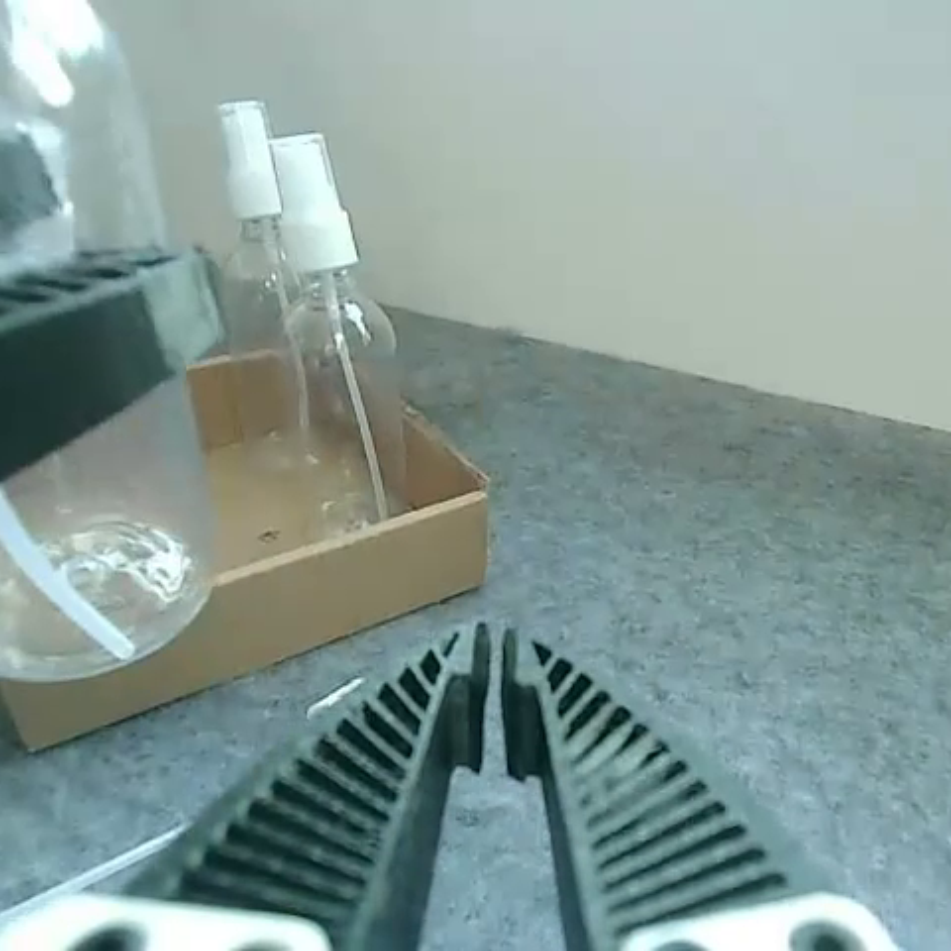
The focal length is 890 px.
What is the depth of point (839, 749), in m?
0.269
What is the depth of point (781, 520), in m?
0.369
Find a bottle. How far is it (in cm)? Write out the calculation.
Pixel: (339, 327)
Edge pixels: (293, 338), (389, 322)
Apparent span = √((389 − 293)² + (338 − 322)²) = 97 px
Real span ≈ 3.2 cm
Depth = focal length × real span ÷ apparent span = 890 × 3.2 ÷ 97 = 29.4 cm
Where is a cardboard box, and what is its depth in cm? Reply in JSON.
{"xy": [294, 599], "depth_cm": 27.7}
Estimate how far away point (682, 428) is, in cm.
43.0
